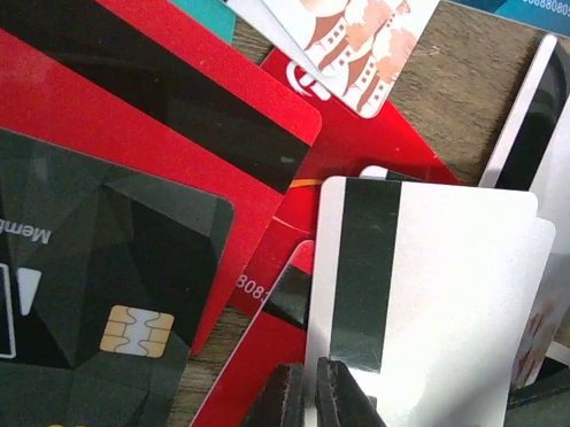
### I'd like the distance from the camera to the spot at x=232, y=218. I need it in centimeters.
8.4 centimeters

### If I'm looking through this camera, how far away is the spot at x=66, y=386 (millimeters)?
77 millimeters

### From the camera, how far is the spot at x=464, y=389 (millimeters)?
106 millimeters

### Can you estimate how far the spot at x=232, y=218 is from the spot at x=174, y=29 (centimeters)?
3.4 centimeters

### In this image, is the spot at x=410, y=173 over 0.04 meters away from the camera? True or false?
true

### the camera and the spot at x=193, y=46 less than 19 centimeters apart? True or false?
true

